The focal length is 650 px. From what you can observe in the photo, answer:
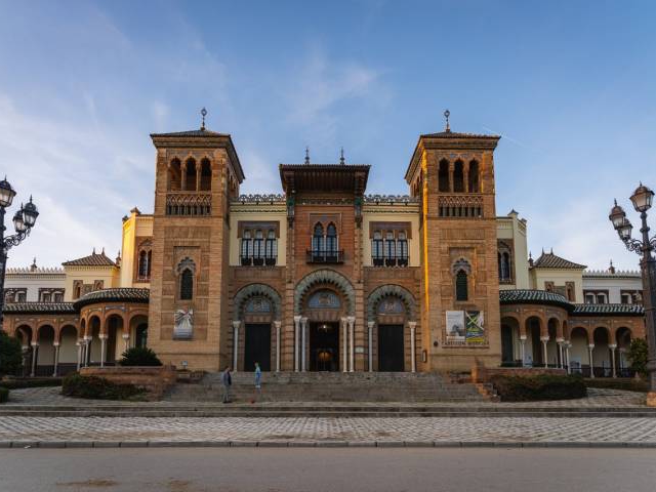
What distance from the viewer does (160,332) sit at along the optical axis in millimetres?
31581

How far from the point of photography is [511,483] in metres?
7.94

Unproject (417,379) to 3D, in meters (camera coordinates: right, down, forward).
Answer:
(3.90, 5.82, 28.46)

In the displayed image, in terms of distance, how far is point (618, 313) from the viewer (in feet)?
123

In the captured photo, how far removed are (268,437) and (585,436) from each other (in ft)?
21.2

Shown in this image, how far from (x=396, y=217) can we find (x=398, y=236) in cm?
103

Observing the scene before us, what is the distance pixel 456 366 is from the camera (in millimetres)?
31416

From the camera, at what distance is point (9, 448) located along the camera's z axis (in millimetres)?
11757

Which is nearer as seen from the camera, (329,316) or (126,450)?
(126,450)

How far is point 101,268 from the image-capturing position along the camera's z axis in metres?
44.4

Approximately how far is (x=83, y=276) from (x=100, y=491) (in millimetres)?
39571

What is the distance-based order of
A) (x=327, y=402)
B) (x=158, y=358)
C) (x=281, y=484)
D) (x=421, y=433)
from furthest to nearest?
(x=158, y=358), (x=327, y=402), (x=421, y=433), (x=281, y=484)

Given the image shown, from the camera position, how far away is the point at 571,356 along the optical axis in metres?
38.7

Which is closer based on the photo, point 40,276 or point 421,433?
point 421,433

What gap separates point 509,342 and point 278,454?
1056 inches

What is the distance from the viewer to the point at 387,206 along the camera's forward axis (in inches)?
1397

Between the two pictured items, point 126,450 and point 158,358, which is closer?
point 126,450

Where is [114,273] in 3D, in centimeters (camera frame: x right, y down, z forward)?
(-1458, 185, 4457)

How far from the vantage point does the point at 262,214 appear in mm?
35338

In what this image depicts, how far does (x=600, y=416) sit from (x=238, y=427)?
10870mm

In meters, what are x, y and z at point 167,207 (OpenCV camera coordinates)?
(-8.20, -1.96, 33.39)

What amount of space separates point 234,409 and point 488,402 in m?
9.65

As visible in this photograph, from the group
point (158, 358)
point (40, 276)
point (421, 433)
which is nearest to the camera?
point (421, 433)
